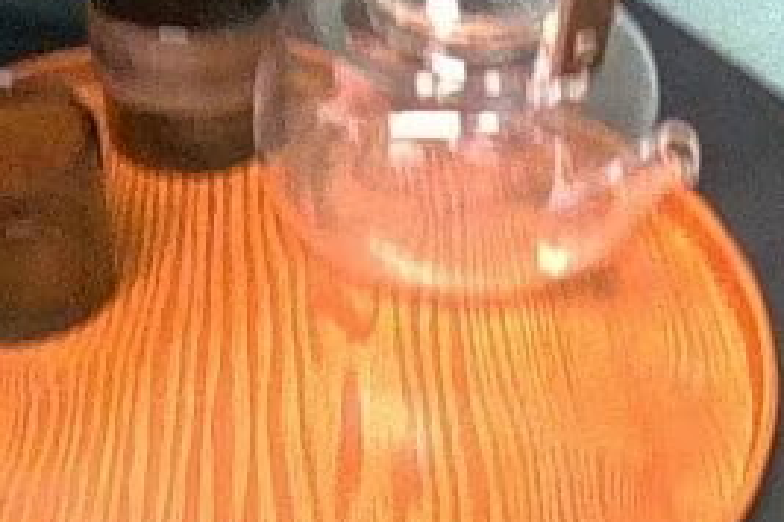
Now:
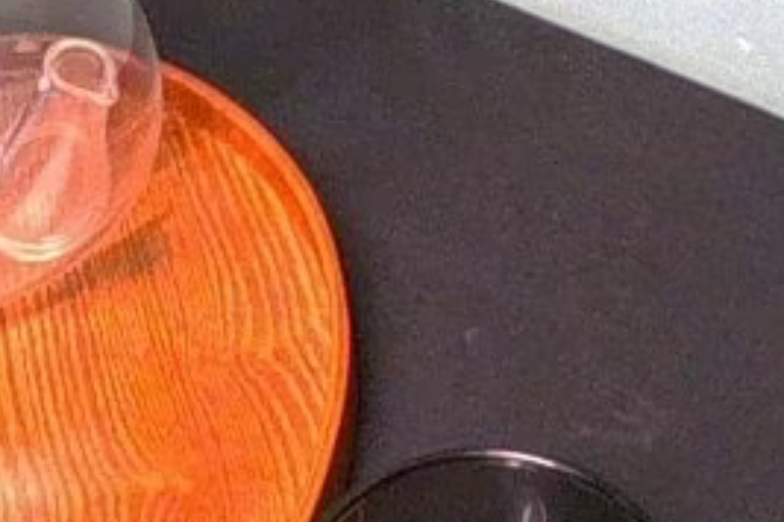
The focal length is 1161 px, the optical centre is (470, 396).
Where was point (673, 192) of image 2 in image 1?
out of view
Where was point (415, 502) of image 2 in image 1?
out of view
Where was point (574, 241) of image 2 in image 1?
out of view
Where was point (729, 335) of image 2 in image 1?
out of view
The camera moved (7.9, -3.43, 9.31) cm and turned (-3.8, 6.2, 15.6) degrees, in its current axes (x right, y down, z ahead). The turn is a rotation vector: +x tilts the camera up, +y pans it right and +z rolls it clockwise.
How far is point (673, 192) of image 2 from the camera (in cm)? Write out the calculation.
Match in image 1: out of view, so can't triangulate
Depth by eye ≈ 33.9 cm
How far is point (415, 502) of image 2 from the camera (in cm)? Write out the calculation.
Match in image 1: out of view, so can't triangulate
Depth by eye ≈ 20.9 cm
